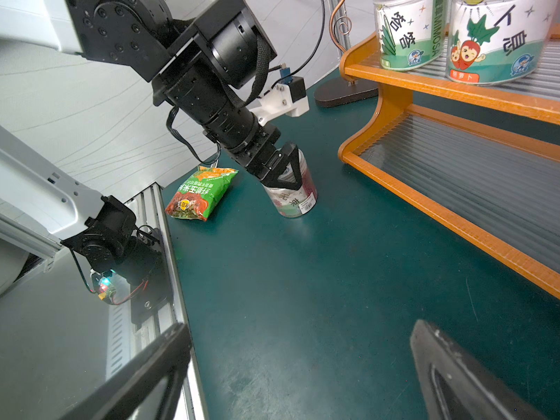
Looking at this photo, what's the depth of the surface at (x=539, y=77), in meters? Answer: approx. 0.207 m
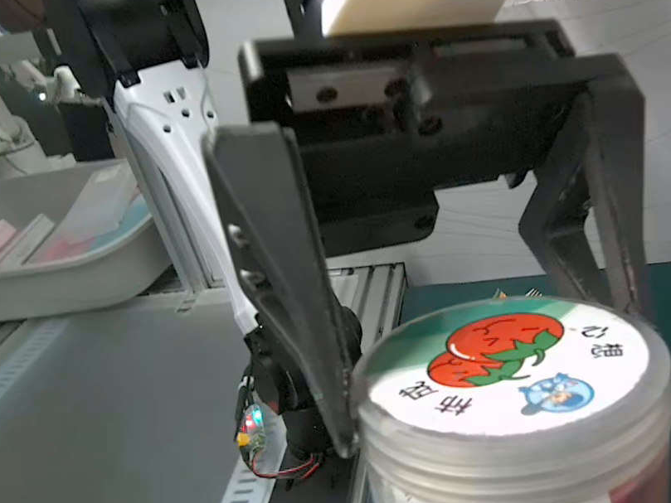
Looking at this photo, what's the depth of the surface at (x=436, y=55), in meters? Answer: approx. 0.162 m
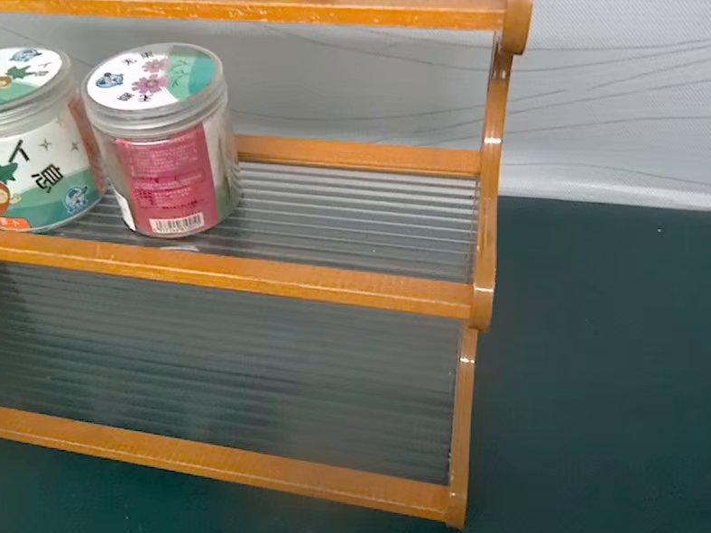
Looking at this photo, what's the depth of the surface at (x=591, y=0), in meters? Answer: approx. 0.564 m
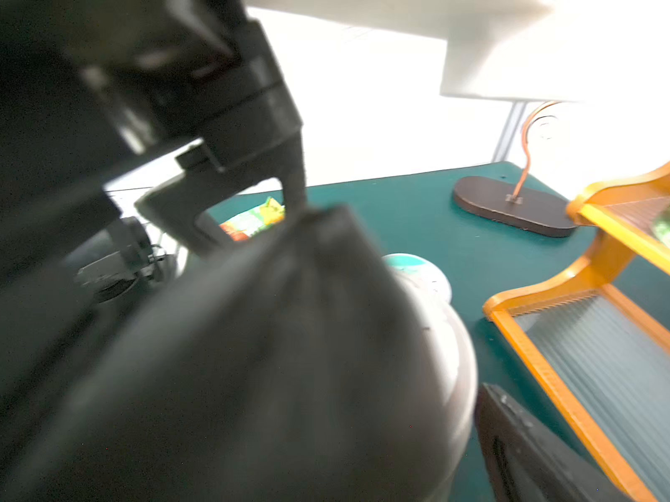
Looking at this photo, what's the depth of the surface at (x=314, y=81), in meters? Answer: approx. 0.493 m
